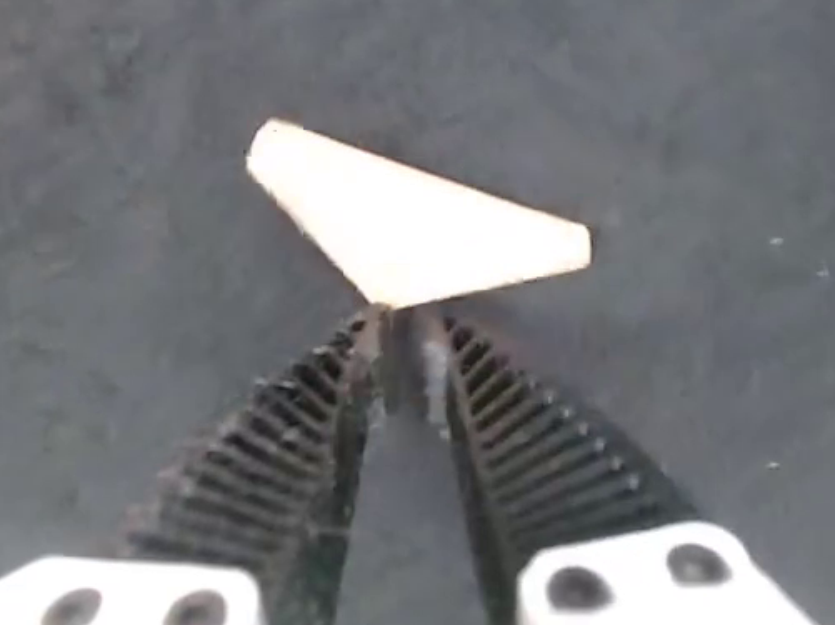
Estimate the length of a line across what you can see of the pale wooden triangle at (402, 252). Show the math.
Actual span ≈ 2.3 cm
Endpoints: (384, 306), (430, 173)
Span in pixels = sqrt((430 - 384)^2 + (306 - 173)^2) = 141 px
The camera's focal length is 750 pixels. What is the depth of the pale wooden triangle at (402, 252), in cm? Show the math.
Depth = focal length * actual span / span in pixels = 750 * 2.3 / 141 = 12.2 cm
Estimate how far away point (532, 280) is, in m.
0.13
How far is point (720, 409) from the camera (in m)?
0.15
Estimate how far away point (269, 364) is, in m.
0.13
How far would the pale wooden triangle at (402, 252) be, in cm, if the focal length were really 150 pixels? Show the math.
Depth = focal length * actual span / span in pixels = 150 * 2.3 / 141 = 2.4 cm
